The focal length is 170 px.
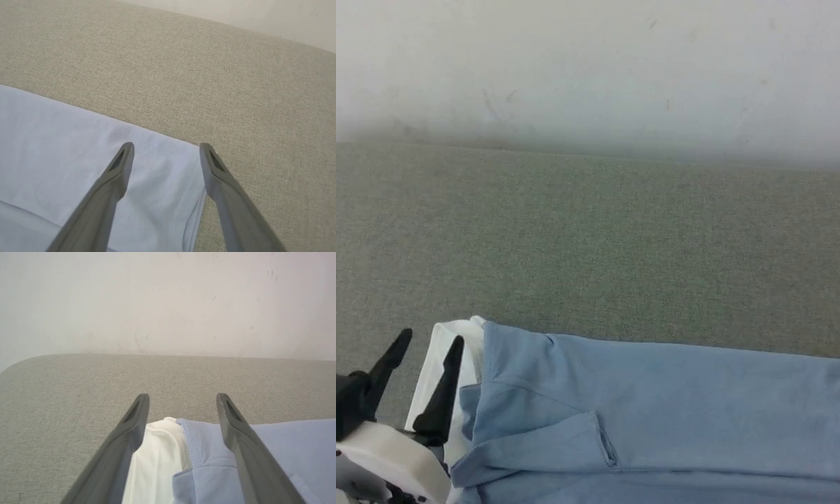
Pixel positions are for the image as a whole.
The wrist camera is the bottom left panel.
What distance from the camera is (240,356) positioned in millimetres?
638

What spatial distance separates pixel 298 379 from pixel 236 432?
0.38 meters

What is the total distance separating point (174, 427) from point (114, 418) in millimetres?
97

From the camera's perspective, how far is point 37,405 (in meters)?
0.30

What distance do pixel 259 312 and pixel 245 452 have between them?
1.943ft

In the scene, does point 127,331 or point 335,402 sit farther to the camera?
point 127,331

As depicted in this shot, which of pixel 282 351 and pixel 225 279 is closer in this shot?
pixel 225 279

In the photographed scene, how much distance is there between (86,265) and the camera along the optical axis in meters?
0.45

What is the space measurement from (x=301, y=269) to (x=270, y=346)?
0.863 ft

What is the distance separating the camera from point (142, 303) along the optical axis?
1.691 feet

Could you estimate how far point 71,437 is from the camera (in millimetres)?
249

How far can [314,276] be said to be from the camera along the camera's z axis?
1.495 ft

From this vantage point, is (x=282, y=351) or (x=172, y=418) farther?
(x=282, y=351)

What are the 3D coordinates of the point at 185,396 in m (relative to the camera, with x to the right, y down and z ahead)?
(0.031, 0.033, 0.309)

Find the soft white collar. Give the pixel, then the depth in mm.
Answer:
(155, 462), 217 mm

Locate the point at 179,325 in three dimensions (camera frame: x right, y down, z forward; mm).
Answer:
(38, -172, 559)

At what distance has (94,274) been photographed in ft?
1.52

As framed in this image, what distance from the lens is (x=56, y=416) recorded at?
278mm
